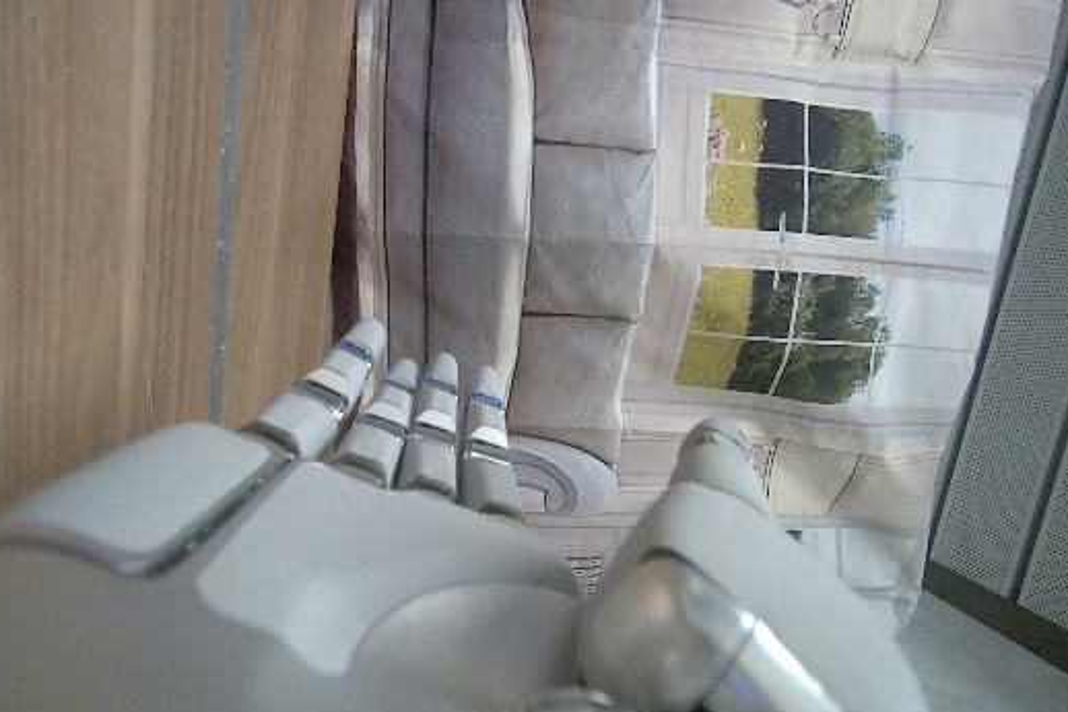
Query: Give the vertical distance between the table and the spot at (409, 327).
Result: 9.4 cm
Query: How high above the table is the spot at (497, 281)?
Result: 19.2 cm
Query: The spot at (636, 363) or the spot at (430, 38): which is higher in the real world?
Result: The spot at (636, 363)
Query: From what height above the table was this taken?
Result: 15.4 cm
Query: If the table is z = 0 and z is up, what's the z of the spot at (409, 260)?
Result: 8.7 cm
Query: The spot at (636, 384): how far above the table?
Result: 39.7 cm
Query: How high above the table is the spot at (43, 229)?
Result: 0.0 cm
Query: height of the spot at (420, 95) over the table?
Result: 7.9 cm
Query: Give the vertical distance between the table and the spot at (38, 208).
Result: 0.0 cm
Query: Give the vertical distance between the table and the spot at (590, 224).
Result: 28.8 cm
